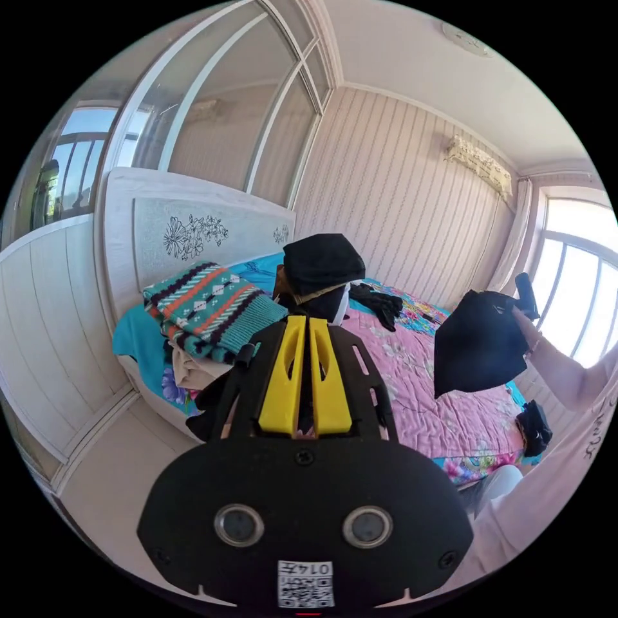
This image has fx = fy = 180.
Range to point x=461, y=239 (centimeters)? 166 cm
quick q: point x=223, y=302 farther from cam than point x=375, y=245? No
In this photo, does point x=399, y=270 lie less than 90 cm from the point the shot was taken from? No
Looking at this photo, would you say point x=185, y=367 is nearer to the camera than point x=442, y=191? Yes
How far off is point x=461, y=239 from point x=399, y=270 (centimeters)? 95 cm
